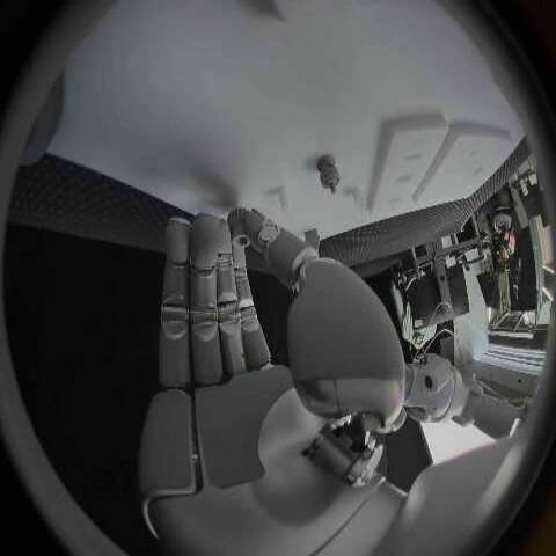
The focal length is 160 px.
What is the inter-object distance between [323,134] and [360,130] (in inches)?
0.99

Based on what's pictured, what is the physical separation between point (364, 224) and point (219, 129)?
229 mm

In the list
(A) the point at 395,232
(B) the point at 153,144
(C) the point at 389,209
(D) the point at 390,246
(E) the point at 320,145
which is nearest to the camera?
(B) the point at 153,144

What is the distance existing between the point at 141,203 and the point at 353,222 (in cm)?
25.4

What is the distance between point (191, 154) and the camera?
74 millimetres

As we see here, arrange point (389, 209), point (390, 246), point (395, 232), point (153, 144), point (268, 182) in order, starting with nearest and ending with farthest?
point (153, 144) → point (268, 182) → point (389, 209) → point (395, 232) → point (390, 246)

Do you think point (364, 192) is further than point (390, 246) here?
No

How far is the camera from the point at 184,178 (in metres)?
0.089

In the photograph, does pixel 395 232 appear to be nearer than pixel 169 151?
No

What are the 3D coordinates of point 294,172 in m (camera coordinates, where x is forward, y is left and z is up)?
(0.106, -0.016, 0.063)

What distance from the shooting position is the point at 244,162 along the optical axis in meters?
0.091

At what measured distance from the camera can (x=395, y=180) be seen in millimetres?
108

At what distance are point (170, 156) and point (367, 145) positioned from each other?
0.423ft

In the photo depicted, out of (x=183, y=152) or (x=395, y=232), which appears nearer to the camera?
(x=183, y=152)

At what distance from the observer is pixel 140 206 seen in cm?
9.8

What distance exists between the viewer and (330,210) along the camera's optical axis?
0.545ft

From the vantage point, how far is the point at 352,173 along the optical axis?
110mm

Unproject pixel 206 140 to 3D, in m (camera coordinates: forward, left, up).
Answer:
(0.069, 0.037, 0.061)

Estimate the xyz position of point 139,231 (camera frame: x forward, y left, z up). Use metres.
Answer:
(0.127, 0.143, 0.039)

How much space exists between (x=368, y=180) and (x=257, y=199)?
0.105 meters

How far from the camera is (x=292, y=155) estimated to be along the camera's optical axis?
0.091 metres

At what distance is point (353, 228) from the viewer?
0.231m

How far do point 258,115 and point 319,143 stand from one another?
0.042 m
